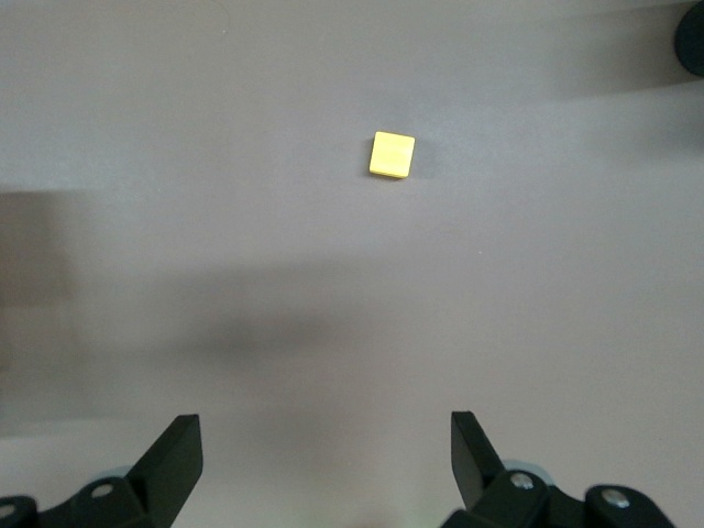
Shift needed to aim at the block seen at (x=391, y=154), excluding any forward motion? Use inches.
Right: 2.4 in and up: 6.1 in

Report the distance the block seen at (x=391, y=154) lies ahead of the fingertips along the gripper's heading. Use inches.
15.3 in

